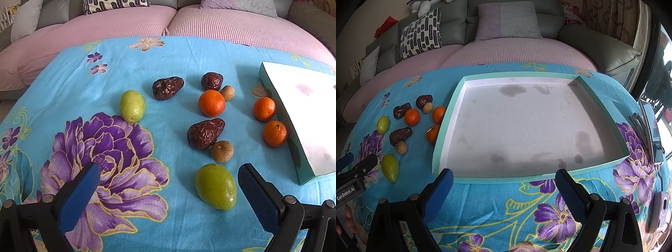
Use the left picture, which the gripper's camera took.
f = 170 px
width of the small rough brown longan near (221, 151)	3 cm
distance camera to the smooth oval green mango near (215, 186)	14 cm
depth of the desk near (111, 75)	30 cm
